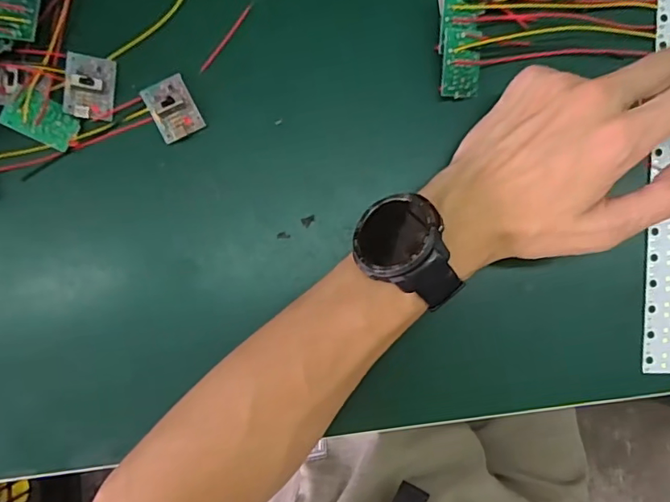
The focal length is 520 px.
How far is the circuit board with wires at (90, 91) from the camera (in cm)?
31.0
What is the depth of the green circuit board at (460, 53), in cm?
30.5
